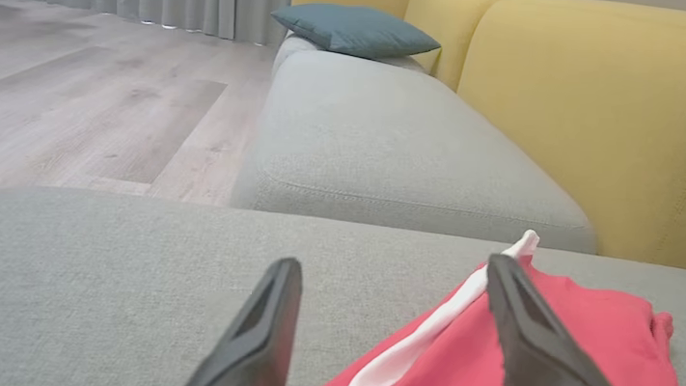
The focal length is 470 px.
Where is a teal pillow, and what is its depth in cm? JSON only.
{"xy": [358, 32], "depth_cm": 162.5}
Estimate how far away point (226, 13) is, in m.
3.347
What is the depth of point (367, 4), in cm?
264.8
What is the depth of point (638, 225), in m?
0.729
